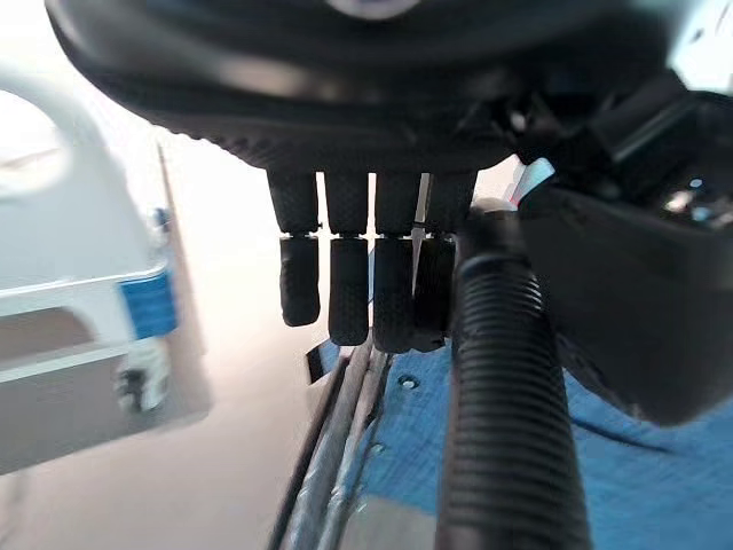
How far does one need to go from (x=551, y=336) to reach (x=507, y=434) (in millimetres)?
25

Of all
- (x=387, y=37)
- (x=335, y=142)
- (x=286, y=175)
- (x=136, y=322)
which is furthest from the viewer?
(x=136, y=322)

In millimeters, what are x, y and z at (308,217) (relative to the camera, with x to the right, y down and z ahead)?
(-26, -24, 119)

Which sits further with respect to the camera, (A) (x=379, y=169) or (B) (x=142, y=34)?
(A) (x=379, y=169)

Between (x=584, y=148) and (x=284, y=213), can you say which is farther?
(x=284, y=213)

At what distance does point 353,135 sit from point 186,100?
0.028 meters

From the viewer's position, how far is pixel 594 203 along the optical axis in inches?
2.09

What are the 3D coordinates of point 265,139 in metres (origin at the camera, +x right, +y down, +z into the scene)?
(-0.023, -0.028, 0.066)

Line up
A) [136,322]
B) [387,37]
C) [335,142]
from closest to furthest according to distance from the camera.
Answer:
1. [387,37]
2. [335,142]
3. [136,322]

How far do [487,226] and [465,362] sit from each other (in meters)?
0.042

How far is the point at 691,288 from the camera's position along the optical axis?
4.8cm

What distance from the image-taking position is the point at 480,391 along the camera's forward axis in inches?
2.26

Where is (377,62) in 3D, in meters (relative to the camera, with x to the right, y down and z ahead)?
(-0.001, -0.032, 0.050)

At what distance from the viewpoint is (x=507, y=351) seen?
62 millimetres

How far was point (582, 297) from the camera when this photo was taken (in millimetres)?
61

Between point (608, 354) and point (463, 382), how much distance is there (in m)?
0.026

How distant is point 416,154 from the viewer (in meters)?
0.069

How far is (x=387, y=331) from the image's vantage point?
114 mm

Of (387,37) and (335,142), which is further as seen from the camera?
(335,142)

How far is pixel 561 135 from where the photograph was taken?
0.055 meters

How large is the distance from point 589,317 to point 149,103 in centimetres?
8.3

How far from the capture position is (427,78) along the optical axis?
52mm
